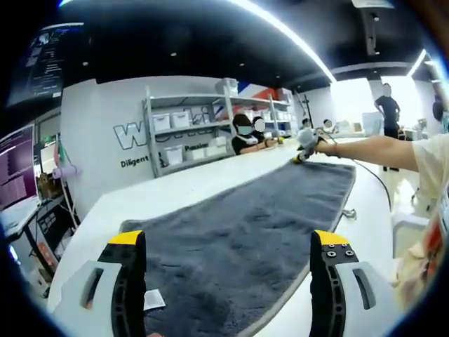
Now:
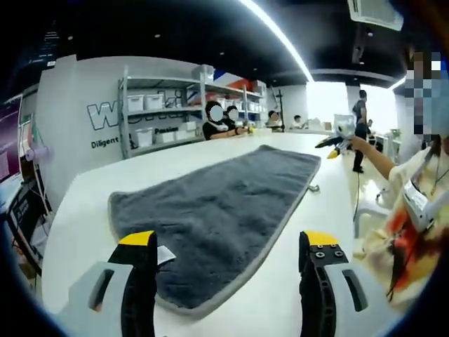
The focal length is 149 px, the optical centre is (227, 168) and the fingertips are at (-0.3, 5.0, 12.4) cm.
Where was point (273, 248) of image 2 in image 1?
[282, 310]
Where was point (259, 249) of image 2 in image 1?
[263, 312]
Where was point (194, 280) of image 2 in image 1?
[179, 334]
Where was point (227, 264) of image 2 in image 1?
[218, 325]
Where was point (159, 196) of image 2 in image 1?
[171, 227]
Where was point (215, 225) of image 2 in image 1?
[218, 273]
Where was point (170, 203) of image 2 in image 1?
[179, 237]
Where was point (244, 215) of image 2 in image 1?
[257, 260]
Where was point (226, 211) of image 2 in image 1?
[237, 253]
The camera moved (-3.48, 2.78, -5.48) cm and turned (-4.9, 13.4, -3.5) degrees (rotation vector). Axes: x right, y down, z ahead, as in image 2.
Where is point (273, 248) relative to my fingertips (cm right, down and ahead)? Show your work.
Match in image 1: (282, 310)
Lens distortion: too large to triangulate
Estimated depth ≈ 16.2 cm
Right of the camera ≈ 5.9 cm
Down from the camera ≈ 10.2 cm
Offset = (right, down, depth) - fingertips = (5.9, 10.2, 16.2) - (-0.3, 5.0, 12.4) = (6.2, 5.2, 3.8) cm
Would the fingertips close on that exact spot? no
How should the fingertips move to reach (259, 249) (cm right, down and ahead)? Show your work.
Match in image 1: (263, 312)
Lens distortion: too large to triangulate
Estimated depth ≈ 15.6 cm
Right of the camera ≈ 3.9 cm
Down from the camera ≈ 9.7 cm
Offset = (right, down, depth) - fingertips = (3.9, 9.7, 15.6) - (-0.3, 5.0, 12.4) = (4.2, 4.7, 3.2) cm
Would the fingertips close on that exact spot? no
